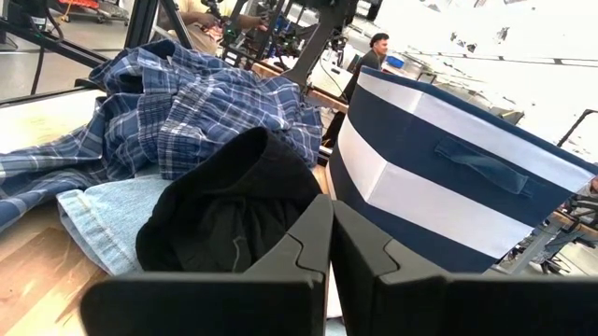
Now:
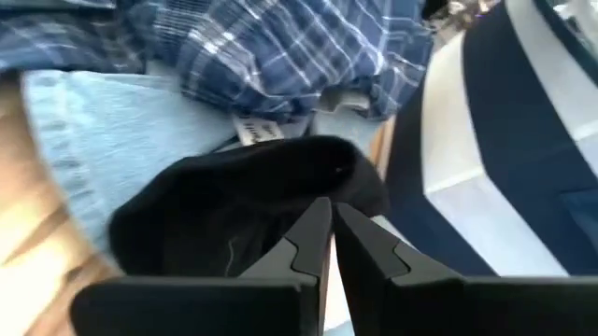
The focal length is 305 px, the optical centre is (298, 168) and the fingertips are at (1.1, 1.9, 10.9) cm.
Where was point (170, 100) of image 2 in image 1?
[155, 182]
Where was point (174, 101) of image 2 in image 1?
[158, 182]
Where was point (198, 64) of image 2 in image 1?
[170, 143]
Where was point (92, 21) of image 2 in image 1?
[87, 172]
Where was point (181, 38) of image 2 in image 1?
[156, 136]
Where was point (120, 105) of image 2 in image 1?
[123, 191]
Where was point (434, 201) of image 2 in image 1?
[374, 203]
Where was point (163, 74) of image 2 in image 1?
[145, 175]
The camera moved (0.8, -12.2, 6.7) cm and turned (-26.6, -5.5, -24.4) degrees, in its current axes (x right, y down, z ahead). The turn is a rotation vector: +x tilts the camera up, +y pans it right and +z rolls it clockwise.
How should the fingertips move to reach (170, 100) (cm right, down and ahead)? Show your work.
Same point in image 1: (155, 182)
Lens distortion: small
Without the rotation = (155, 182) rotated by (26.6, 5.5, 24.4) degrees = (212, -24)
Disparity in y = -24 - 100 = -124 px
Pixels from centre = -24 - 168 = -192 px
Depth = (focal length * move down - pixels from centre * move ahead) / disparity = (305 * (-12.2) - (-192) * 6.7) / (-124) = (-3721 - (-1286.4)) / (-124) = -2434.6 / (-124) = 19.6 cm
Right of the camera = (x - centre x) * depth / focal length = (170 - 298) * 19.6 / 305 = -8.2 cm
Down from the camera = (y - centre y) * depth / focal length = (100 - 168) * 19.6 / 305 = -4.4 cm
From the fingertips = (right, down, depth) - fingertips = (-8.2, -4.4, 19.6) - (1.1, 1.9, 10.9) = (-9.3, -6.3, 8.7) cm
Between the fingers? no
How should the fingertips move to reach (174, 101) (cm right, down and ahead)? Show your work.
Same point in image 1: (158, 182)
Lens distortion: small
Without the rotation = (158, 182) rotated by (26.6, 5.5, 24.4) degrees = (215, -23)
Disparity in y = -23 - 101 = -124 px
Pixels from centre = -23 - 168 = -191 px
Depth = (focal length * move down - pixels from centre * move ahead) / disparity = (305 * (-12.2) - (-191) * 6.7) / (-124) = (-3721 - (-1279.7)) / (-124) = -2441.3 / (-124) = 19.7 cm
Right of the camera = (x - centre x) * depth / focal length = (174 - 298) * 19.7 / 305 = -8.0 cm
Down from the camera = (y - centre y) * depth / focal length = (101 - 168) * 19.7 / 305 = -4.3 cm
From the fingertips = (right, down, depth) - fingertips = (-8.0, -4.3, 19.7) - (1.1, 1.9, 10.9) = (-9.1, -6.2, 8.8) cm
Between the fingers? no
